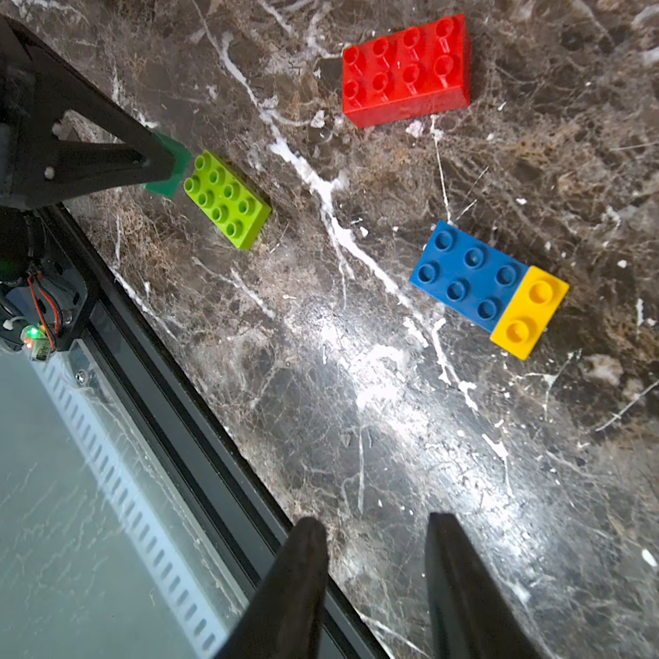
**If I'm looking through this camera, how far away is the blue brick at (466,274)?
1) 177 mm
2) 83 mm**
1)

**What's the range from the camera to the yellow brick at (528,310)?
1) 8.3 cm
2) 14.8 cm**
2)

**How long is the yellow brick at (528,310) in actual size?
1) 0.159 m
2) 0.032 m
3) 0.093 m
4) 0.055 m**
2)

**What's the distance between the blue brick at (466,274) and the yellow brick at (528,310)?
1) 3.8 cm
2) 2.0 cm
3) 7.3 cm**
1)

